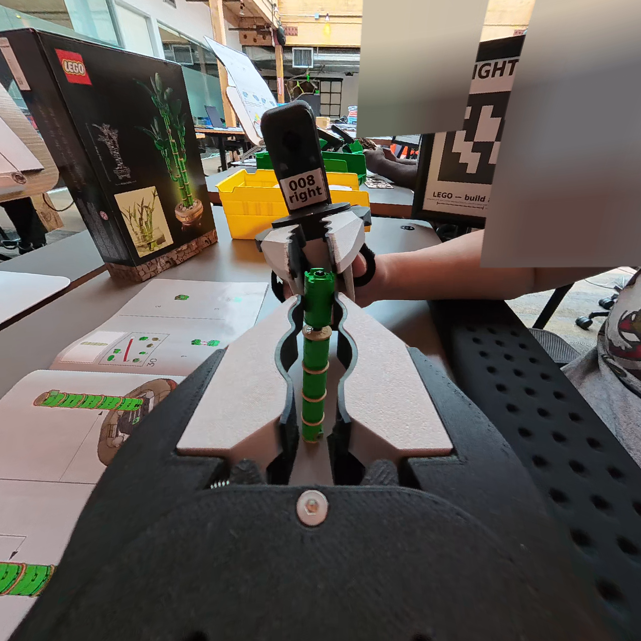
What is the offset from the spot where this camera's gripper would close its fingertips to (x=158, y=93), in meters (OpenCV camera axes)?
(-0.220, -0.295, 0.214)

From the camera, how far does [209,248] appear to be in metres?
0.514

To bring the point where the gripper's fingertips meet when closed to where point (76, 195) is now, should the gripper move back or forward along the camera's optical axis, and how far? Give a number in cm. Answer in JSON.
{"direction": "forward", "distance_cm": 19.1}

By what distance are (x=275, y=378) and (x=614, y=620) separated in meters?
0.197

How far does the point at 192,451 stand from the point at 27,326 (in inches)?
15.63

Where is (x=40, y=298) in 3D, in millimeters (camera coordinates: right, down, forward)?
(-364, -28, 350)

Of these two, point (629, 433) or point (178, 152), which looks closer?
point (629, 433)

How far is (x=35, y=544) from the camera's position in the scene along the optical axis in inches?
6.08

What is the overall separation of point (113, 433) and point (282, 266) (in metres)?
0.187

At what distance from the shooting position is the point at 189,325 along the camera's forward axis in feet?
1.054

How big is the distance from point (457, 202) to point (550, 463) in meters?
0.590

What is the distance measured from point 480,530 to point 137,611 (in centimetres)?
5.6

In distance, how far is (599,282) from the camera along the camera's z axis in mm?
2086

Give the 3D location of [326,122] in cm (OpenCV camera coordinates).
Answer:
(9.2, -296.3, 401.5)

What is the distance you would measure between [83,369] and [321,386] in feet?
0.803

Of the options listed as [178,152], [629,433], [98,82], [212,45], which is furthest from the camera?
[212,45]

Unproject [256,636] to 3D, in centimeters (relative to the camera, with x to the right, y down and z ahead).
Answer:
(-0.9, 4.4, 3.7)

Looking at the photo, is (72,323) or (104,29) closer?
(72,323)

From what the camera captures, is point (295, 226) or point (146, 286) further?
point (146, 286)

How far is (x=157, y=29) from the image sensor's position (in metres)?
4.807

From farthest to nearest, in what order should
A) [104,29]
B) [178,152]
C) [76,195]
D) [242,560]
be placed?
1. [104,29]
2. [178,152]
3. [76,195]
4. [242,560]

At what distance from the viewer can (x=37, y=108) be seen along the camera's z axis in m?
0.289

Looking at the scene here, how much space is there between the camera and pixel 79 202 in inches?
13.72

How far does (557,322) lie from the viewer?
1.626 m

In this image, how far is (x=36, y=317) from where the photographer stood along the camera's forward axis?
0.324m

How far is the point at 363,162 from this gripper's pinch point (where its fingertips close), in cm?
87.1

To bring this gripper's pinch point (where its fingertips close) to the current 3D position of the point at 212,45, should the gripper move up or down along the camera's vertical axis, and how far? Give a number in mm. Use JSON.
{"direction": "up", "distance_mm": 1142}
